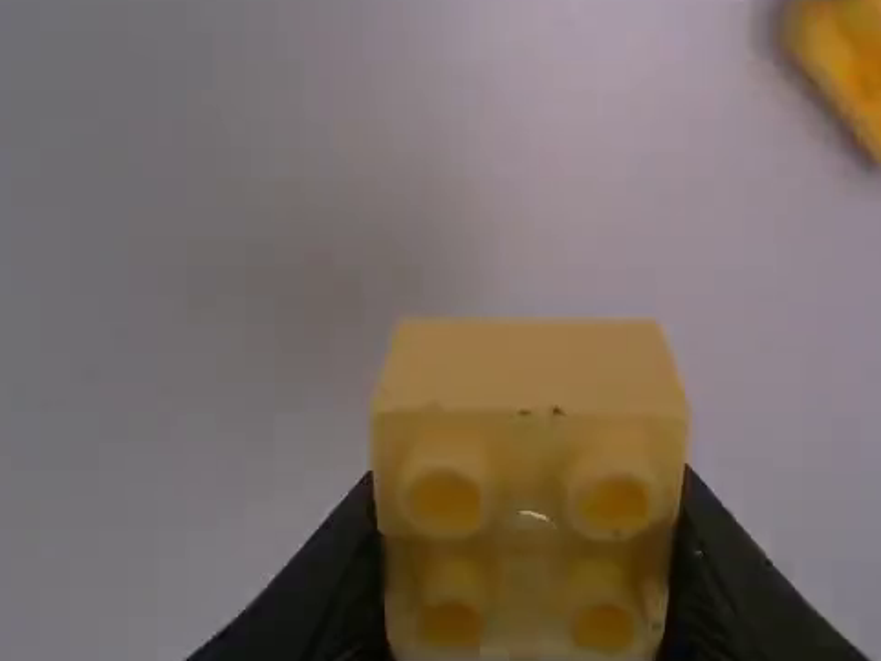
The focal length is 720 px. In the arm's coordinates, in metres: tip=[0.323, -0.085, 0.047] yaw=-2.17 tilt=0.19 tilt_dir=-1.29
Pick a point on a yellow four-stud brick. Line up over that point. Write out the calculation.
Yellow four-stud brick: at (532, 370)
Where the gripper would land: (528, 502)
Gap right in the image ≈ 0.000 m
Gap up in the image ≈ 0.022 m
Image right, in the arm's axes = (cos(yaw), sin(yaw)) = (cos(-2.17), sin(-2.17)) = (-0.564, -0.826)
Image up, in the arm's axes = (-sin(yaw), cos(yaw)) = (0.826, -0.564)
Move = gap right × image right + gap up × image up = 0.000 × (-0.564, -0.826) + 0.022 × (0.826, -0.564) = (0.018, -0.012) m
Target = tip + move = (0.323, -0.085) + (0.018, -0.012) = (0.341, -0.097) m
Distance to move = √(0.018² + (-0.012)²) = 0.022 m
Lined up to begin with (within 0.02 m)? 0.022 ≥ 0.02, so no
